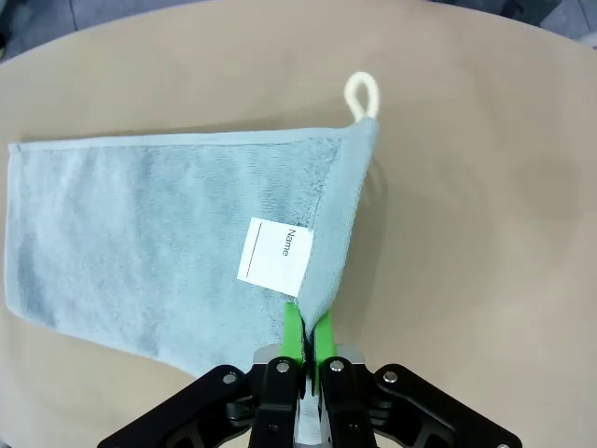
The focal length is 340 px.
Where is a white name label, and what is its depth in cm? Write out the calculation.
Position in the image: (276, 251)
Endpoints: (267, 288), (283, 224)
Size in the image = sqrt((283 - 267)**2 + (288 - 224)**2) = 66 px
Real size ~ 2.8 cm
Depth = focal length * real size / size in the image = 340 * 2.8 / 66 = 14.4 cm
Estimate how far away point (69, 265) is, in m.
0.24
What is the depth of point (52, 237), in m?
0.24
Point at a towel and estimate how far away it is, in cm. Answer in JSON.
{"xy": [127, 228], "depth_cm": 21.5}
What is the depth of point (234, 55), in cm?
21.0
